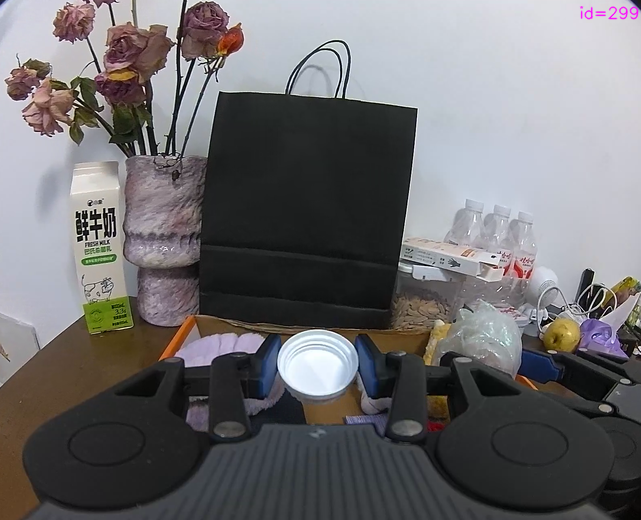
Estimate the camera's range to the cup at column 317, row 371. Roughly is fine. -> approx. 124mm
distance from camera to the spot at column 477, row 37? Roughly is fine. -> approx. 392mm
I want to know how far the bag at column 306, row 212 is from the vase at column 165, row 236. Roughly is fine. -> approx. 183mm
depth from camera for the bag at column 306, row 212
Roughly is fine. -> approx. 362mm
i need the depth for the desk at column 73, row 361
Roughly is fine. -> approx. 264mm
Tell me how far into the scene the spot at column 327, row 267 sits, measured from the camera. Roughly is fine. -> approx. 379mm
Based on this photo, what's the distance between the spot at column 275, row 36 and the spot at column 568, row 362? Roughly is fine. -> approx. 549mm
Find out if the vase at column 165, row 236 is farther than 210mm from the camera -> yes
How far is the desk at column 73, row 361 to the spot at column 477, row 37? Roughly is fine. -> approx. 817mm
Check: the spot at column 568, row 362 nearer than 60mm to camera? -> no
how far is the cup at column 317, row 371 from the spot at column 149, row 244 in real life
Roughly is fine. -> approx. 318mm
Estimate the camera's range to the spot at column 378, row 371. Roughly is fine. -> approx. 102mm
